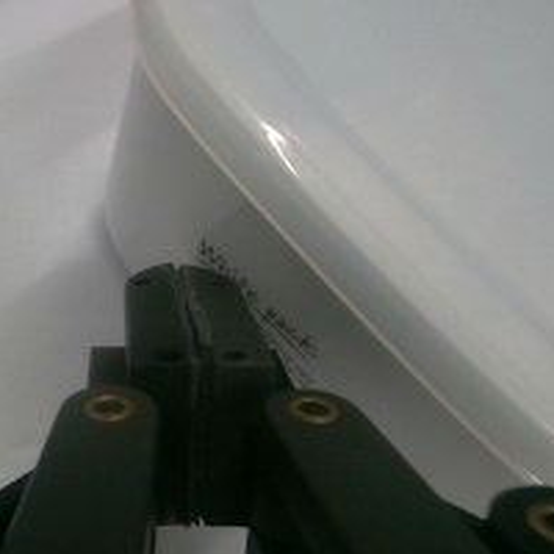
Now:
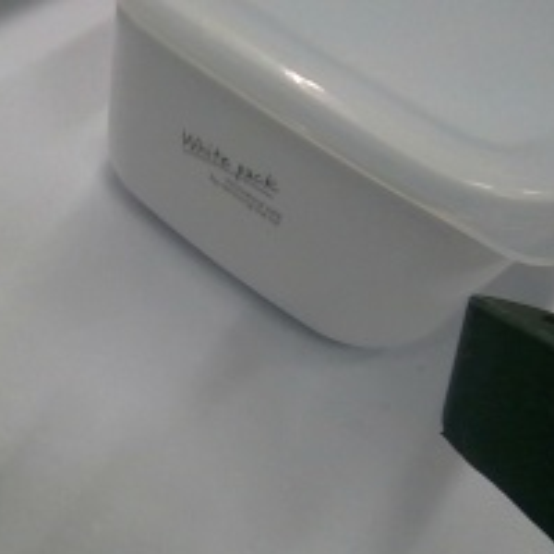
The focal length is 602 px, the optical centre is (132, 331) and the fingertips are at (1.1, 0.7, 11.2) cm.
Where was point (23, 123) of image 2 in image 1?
[4, 136]
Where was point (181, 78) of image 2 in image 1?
[208, 178]
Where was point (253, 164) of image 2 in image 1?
[289, 316]
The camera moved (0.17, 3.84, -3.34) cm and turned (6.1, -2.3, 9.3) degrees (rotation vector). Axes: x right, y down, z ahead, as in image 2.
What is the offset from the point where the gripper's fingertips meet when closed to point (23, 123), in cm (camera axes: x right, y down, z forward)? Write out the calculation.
In image 1: (4, 136)
Lens distortion: small
Corrected for the turn = (4, 136) rotated by (-6.1, 2.3, -9.3) degrees = (8, 226)
Shift in y = 226 - 123 = 103 px
Pixels from centre = 226 - 331 = -105 px
Depth = (focal length × move down - pixels from centre × move ahead) / shift = (602 × 3.84 - (-105) × (-3.34)) / 103 = (2311.68 - 350.7) / 103 = 1960.98 / 103 = 19.0 cm
Right of the camera = (x - centre x) × depth / focal length = (23 - 132) × 19.0 / 602 = -3.4 cm
Down from the camera = (y - centre y) × depth / focal length = (123 - 331) × 19.0 / 602 = -6.6 cm
From the fingertips = (right, down, depth) - fingertips = (-3.4, -6.6, 19.0) - (1.1, 0.7, 11.2) = (-4.5, -7.3, 7.8) cm
Between the fingers? no
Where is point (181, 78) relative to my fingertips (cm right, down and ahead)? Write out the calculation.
In image 1: (208, 178)
Lens distortion: small
Corrected for the turn = (208, 178) rotated by (-6.1, 2.3, -9.3) degrees = (210, 232)
Shift in y = 232 - 78 = 154 px
Pixels from centre = 232 - 331 = -99 px
Depth = (focal length × move down - pixels from centre × move ahead) / shift = (602 × 3.84 - (-99) × (-3.34)) / 154 = (2311.68 - 330.66) / 154 = 1981.02 / 154 = 12.9 cm
Right of the camera = (x - centre x) × depth / focal length = (181 - 132) × 12.9 / 602 = 1.1 cm
Down from the camera = (y - centre y) × depth / focal length = (78 - 331) × 12.9 / 602 = -5.4 cm
From the fingertips = (right, down, depth) - fingertips = (1.1, -5.4, 12.9) - (1.1, 0.7, 11.2) = (0.0, -6.1, 1.7) cm
Between the fingers? no
